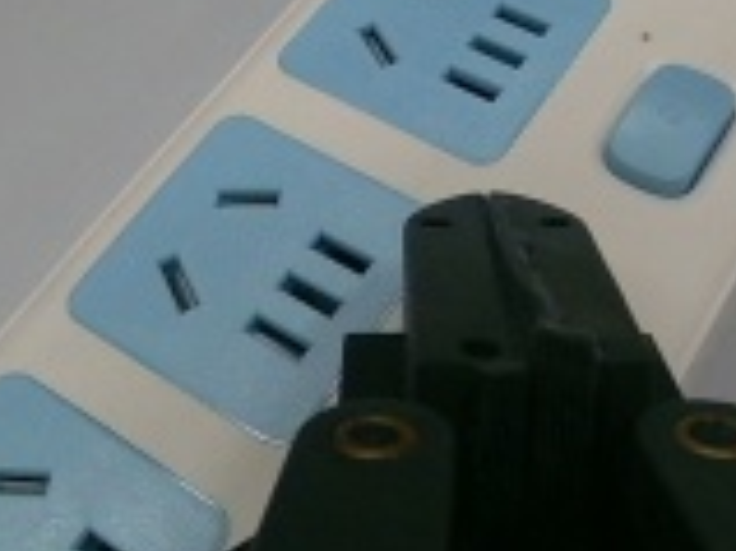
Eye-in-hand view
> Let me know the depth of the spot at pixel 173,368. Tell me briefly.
Estimated at 11.4 cm.
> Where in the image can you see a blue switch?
668,127
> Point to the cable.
I'd need a view that shows the cable, and this one doesn't.
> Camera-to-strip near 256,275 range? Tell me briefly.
11.8 cm from the camera.
